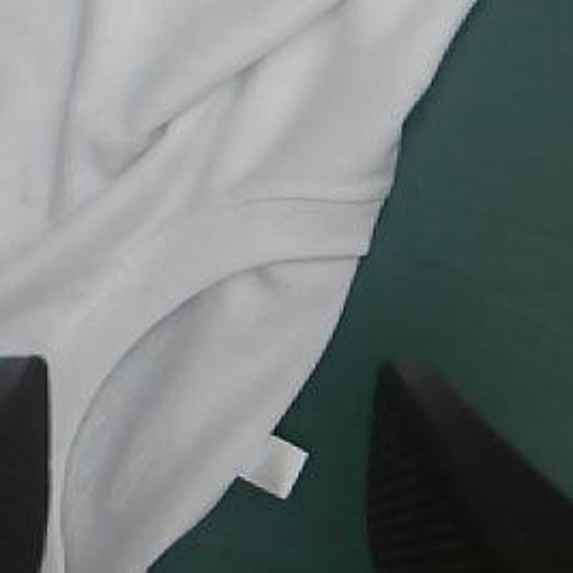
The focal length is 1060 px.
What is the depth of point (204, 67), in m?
0.34
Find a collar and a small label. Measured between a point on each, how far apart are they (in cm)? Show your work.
Collar: pixel (222, 217), depth ≈ 32.9 cm
Small label: pixel (282, 464), depth ≈ 31.5 cm
Difference across the image ≈ 7.4 cm
Depth difference = 32.9 - 31.5 = 1.4 cm
Straight-line distance = sqrt(difference across the image^2 + depth difference^2) = sqrt(7.4^2 + 1.4^2) = 7.5 cm
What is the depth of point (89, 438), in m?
0.33
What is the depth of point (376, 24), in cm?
33.2
